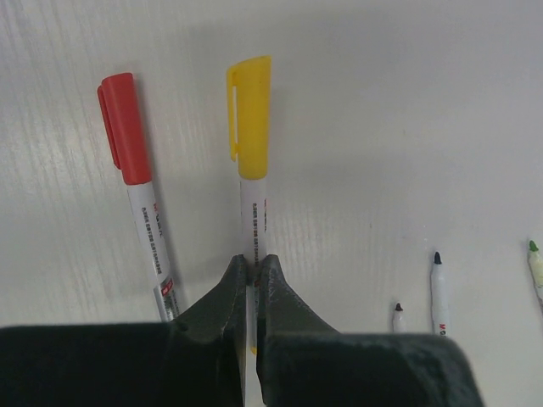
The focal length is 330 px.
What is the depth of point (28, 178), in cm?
12.9
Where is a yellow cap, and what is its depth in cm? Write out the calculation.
Position in the image: (249, 75)
Edge pixels: (248, 60), (248, 179)
Apparent size = 179 - 60 = 119 px
Actual size ~ 3.9 cm
Distance from the camera = focal length * actual size / apparent size = 330 * 3.9 / 119 = 10.8 cm
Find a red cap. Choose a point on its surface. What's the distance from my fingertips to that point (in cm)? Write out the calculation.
Where the fingertips would meet: pixel (257, 262), depth ~ 14.8 cm
Red cap: pixel (117, 97), depth ~ 12.1 cm
Ahead = object depth - fingertip depth = 12.1 - 14.8 = -2.7 cm
Right of the fingertips ~ -5.0 cm
Down from the fingertips ~ -6.5 cm
Straight-line distance = sqrt(ahead**2 + right**2 + down**2) = sqrt((-2.7)**2 + (-5.0)**2 + (-6.5)**2) = 8.6 cm
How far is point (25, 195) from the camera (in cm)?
13.0
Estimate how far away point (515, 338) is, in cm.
22.2
